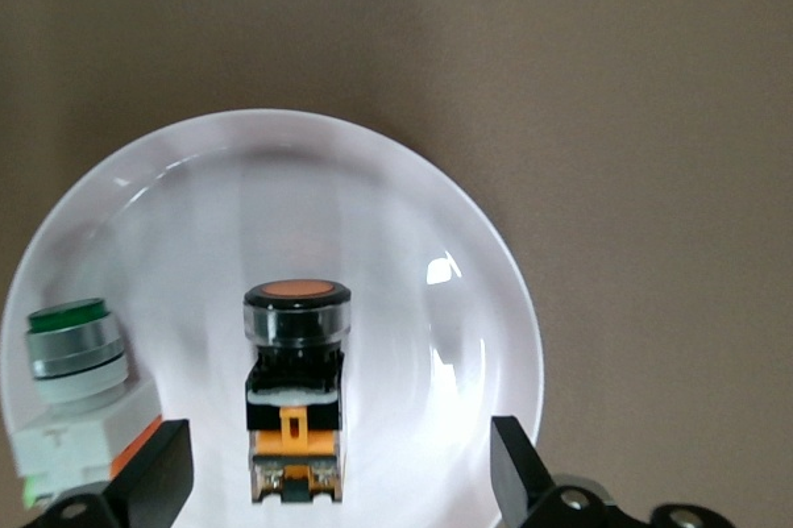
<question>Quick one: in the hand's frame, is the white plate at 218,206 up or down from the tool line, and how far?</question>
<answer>Up 70 mm.</answer>
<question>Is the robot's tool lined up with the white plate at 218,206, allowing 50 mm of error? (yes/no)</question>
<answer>No.</answer>
